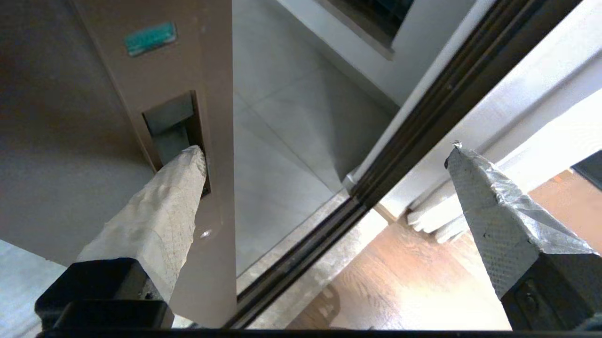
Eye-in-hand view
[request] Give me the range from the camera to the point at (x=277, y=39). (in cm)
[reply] 166.0
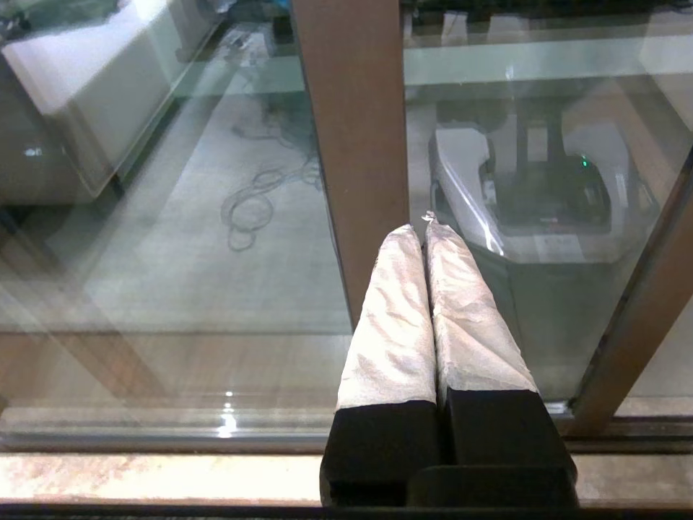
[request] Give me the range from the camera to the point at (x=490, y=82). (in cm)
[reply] 45.7
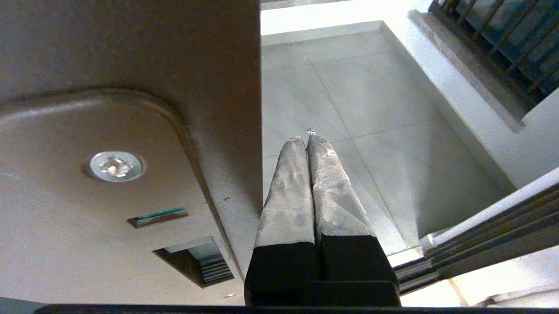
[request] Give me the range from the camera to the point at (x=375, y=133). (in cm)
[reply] 145.6
